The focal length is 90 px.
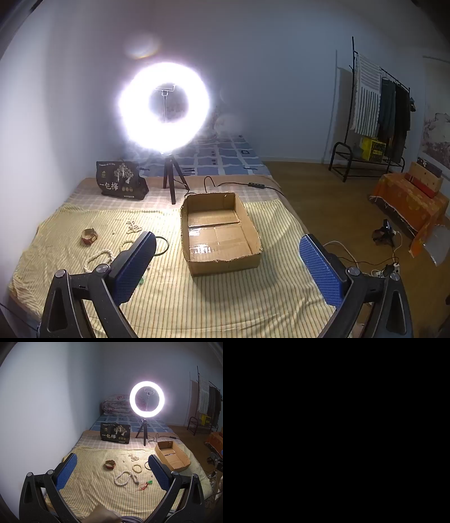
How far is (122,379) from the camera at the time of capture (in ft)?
5.049

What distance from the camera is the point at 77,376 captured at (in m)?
0.552

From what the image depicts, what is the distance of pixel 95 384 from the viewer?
1.021m

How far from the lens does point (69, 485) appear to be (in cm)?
31.5

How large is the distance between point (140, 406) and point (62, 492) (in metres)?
0.696

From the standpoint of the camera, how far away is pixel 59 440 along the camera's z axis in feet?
1.473

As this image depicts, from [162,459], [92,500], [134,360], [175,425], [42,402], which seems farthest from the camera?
[175,425]

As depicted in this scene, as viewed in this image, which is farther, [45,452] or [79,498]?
[45,452]

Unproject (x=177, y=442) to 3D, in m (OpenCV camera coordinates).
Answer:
(0.597, 0.121, 0.609)

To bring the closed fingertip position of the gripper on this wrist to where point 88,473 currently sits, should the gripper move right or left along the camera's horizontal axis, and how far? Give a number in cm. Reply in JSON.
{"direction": "left", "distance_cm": 12.1}

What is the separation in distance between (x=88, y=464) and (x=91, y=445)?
19.7 cm

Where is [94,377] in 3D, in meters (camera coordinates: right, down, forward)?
(-0.219, -0.681, 0.947)

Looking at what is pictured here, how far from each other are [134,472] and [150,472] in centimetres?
9.3

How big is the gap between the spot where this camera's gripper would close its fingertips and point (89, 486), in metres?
0.323

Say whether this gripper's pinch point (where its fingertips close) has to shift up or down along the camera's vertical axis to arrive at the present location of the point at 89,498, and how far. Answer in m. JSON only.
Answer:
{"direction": "down", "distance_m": 0.261}

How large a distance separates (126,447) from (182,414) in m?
2.130

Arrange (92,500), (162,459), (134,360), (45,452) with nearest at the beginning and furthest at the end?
1. (92,500)
2. (45,452)
3. (162,459)
4. (134,360)

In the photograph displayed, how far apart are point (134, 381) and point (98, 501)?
1.883m

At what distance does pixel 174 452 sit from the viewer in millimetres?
500

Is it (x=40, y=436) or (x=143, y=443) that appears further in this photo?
(x=143, y=443)

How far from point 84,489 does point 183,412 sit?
2519 mm

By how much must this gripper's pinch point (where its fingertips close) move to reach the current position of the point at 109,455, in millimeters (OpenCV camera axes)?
(-14, 133, 402)

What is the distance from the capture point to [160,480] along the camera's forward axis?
0.069 metres

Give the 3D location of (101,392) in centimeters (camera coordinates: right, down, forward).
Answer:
(-16.7, -65.0, 139.4)

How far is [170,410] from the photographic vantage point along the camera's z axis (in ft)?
5.612

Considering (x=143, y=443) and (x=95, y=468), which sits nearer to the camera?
(x=95, y=468)

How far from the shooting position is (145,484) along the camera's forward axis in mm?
331
